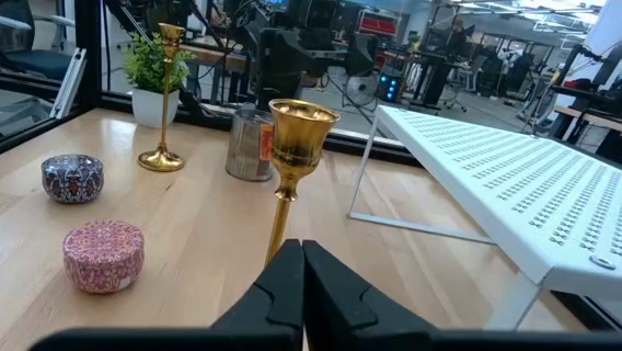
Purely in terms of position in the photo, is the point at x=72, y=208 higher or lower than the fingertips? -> Higher.
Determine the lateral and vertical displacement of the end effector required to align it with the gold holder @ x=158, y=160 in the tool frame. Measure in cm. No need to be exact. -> 18 centimeters left and 8 centimeters down.
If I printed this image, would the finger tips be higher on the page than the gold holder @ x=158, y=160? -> No.
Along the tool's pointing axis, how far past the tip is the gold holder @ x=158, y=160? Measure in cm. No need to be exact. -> Approximately 41 centimeters.
